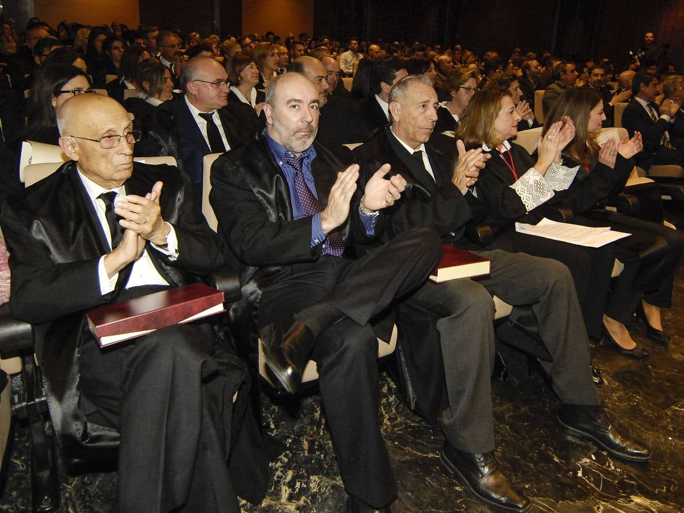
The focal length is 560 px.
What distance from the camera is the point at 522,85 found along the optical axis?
18.5 feet

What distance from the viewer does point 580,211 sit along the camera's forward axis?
286 cm

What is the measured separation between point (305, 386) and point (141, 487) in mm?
545

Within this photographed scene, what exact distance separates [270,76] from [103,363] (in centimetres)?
434

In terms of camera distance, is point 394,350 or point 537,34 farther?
point 537,34

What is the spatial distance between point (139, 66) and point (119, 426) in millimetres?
3226

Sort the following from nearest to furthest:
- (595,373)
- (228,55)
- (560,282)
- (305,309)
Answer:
(305,309) → (560,282) → (595,373) → (228,55)

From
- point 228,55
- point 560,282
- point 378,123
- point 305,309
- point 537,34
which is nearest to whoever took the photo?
point 305,309

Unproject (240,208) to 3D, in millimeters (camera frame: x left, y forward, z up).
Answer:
(365, 2057, 172)

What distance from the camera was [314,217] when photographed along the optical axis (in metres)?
1.94

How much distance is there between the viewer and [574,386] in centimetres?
211

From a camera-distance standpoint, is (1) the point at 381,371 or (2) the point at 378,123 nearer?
(1) the point at 381,371

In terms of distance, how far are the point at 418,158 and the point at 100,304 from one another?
144 cm

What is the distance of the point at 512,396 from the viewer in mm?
2442

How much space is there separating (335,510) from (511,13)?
1688 centimetres

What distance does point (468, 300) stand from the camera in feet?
6.28

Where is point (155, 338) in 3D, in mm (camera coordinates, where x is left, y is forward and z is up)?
(504, 1562, -224)

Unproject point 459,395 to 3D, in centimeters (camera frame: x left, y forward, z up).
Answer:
(-41, 191, -48)

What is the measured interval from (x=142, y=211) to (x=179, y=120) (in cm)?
206

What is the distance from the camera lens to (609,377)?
2.55 m

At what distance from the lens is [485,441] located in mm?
1877

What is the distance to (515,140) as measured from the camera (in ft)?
10.7

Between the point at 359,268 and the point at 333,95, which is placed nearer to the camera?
the point at 359,268
